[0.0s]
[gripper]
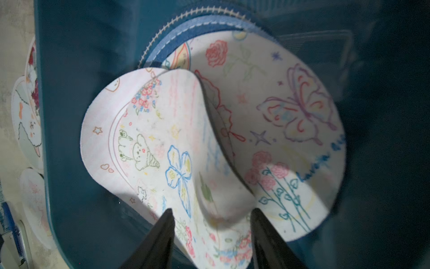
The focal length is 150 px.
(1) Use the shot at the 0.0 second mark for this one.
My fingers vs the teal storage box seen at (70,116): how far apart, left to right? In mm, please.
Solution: 144 mm to the left
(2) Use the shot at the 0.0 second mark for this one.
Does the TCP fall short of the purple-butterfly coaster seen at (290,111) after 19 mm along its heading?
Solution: yes
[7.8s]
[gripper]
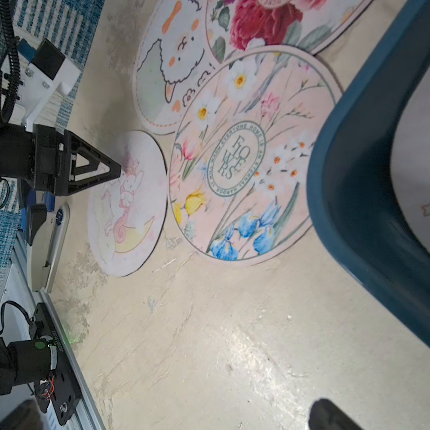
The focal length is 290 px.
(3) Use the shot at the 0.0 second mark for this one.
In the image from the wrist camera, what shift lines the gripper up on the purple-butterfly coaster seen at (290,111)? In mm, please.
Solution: 57 mm to the right, then 52 mm up
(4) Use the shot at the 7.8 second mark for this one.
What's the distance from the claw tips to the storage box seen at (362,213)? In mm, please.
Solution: 148 mm
